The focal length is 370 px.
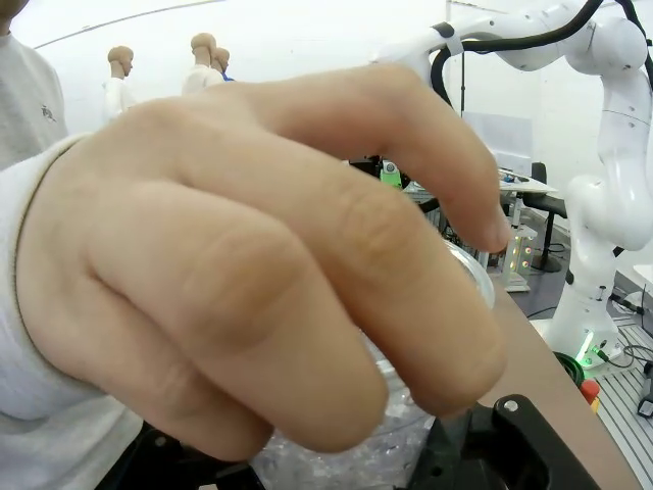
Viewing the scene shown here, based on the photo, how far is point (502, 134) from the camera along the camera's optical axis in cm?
204.1

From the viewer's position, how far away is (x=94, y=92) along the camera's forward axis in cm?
333.6

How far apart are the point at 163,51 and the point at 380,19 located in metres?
2.22

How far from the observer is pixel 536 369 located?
1.675 ft

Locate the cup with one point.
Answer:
(348, 459)

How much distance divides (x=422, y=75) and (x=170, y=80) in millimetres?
3636

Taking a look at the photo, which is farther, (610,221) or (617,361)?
(617,361)

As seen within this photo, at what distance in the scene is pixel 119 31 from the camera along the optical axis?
3.10 metres

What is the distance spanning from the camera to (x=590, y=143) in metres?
2.63

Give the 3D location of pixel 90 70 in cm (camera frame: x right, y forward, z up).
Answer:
(-271.1, 324.7, 206.2)

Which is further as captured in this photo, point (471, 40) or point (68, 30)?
point (68, 30)

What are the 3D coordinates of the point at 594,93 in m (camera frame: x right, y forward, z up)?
(2.348, 2.441, 1.394)

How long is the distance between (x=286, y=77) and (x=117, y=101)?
1.93 m

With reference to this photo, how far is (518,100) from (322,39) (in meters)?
2.21

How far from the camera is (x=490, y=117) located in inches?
81.81

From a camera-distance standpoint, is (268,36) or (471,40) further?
(268,36)

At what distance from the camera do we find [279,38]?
315.4 centimetres

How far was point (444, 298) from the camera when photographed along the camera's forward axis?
6.0 centimetres
